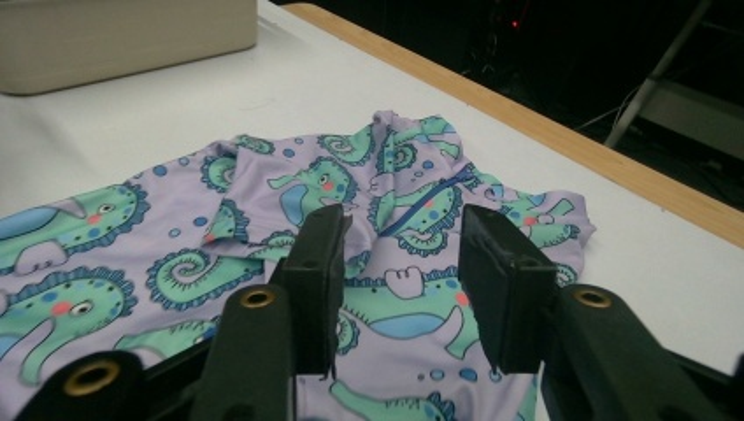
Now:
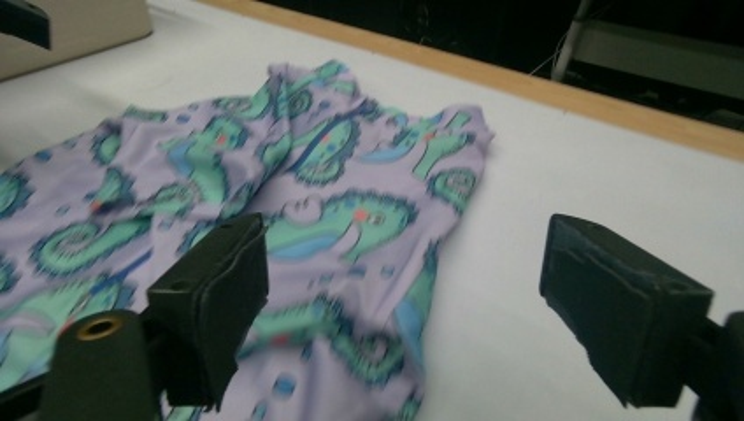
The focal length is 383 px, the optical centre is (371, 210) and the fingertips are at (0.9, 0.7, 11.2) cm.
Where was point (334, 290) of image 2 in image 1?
[446, 392]
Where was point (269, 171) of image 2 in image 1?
[378, 233]
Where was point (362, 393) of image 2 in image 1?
out of view
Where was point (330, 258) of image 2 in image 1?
[436, 345]
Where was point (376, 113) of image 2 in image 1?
[475, 180]
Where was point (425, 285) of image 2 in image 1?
[531, 402]
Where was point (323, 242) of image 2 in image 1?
[427, 325]
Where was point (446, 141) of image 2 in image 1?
[549, 230]
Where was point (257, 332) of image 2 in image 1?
out of view
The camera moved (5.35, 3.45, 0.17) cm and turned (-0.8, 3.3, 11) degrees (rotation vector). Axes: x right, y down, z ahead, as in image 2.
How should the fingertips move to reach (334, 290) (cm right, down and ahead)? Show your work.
Match in image 1: (446, 392)
Lens distortion: small
With the camera's turn undone = (446, 392) rotated by (0.8, -3.3, -11) degrees = (455, 368)
Disparity in x = 455 - 334 = 121 px
Pixels from centre = 455 - 371 = 84 px
Depth = (focal length * move right - pixels from centre * move ahead) / disparity = (383 * 5.35 - 84 * 0.17) / 121 = (2049.05 - 14.28) / 121 = 2034.77 / 121 = 16.8 cm
Right of the camera = (x - centre x) * depth / focal length = (334 - 371) * 16.8 / 383 = -1.6 cm
Down from the camera = (y - centre y) * depth / focal length = (290 - 210) * 16.8 / 383 = 3.5 cm
From the fingertips = (right, down, depth) - fingertips = (-1.6, 3.5, 16.8) - (0.9, 0.7, 11.2) = (-2.5, 2.8, 5.6) cm
Is that point where the fingertips would close? no
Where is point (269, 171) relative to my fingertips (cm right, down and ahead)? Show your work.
Match in image 1: (378, 233)
Lens distortion: small
With the camera's turn undone = (378, 233) rotated by (0.8, -3.3, -11) degrees = (360, 228)
Disparity in x = 360 - 269 = 91 px
Pixels from centre = 360 - 371 = -11 px
Depth = (focal length * move right - pixels from centre * move ahead) / disparity = (383 * 5.35 - (-11) * 0.17) / 91 = (2049.05 - (-1.87)) / 91 = 2050.92 / 91 = 22.5 cm
Right of the camera = (x - centre x) * depth / focal length = (269 - 371) * 22.5 / 383 = -6.0 cm
Down from the camera = (y - centre y) * depth / focal length = (171 - 210) * 22.5 / 383 = -2.3 cm
From the fingertips = (right, down, depth) - fingertips = (-6.0, -2.3, 22.5) - (0.9, 0.7, 11.2) = (-6.9, -3.0, 11.3) cm
Is that point where the fingertips would close? no
